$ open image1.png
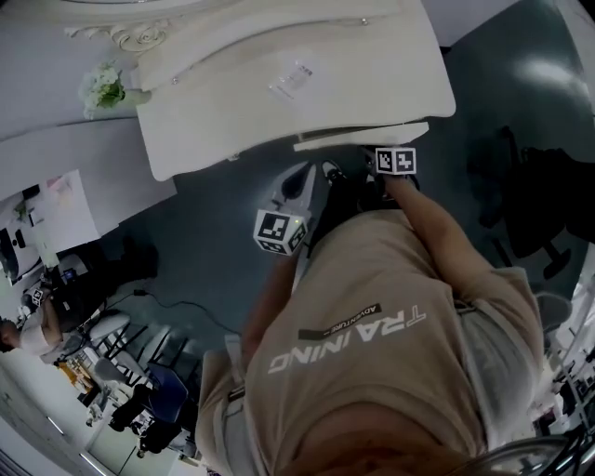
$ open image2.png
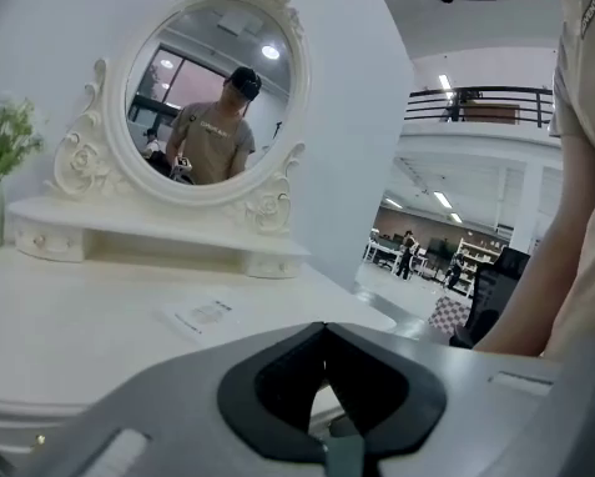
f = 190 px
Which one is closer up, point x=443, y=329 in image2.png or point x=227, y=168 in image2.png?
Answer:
point x=227, y=168 in image2.png
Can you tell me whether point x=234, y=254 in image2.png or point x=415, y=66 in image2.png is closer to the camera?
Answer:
point x=234, y=254 in image2.png
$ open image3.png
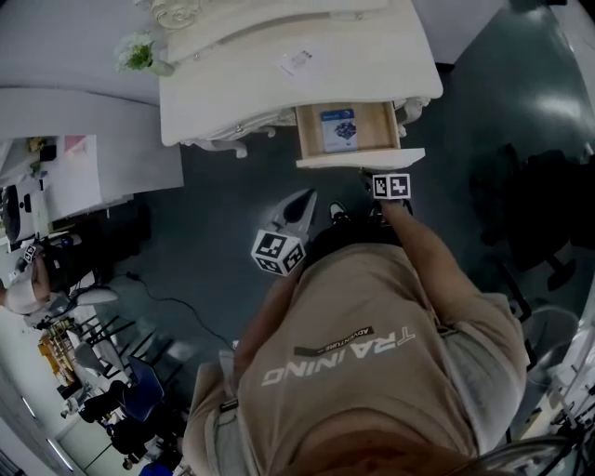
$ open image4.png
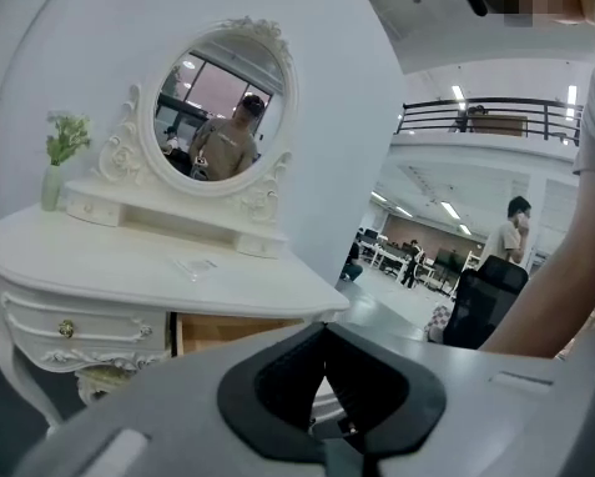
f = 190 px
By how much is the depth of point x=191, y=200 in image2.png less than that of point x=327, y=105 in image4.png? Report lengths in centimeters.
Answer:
28.1
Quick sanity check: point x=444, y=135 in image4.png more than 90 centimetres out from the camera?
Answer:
yes
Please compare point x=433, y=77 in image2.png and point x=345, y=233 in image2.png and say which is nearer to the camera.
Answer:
point x=345, y=233 in image2.png
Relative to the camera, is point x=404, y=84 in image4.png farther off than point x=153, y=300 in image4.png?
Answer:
yes
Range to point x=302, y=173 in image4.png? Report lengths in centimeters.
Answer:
82.4
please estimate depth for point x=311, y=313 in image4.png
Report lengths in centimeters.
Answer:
47.1
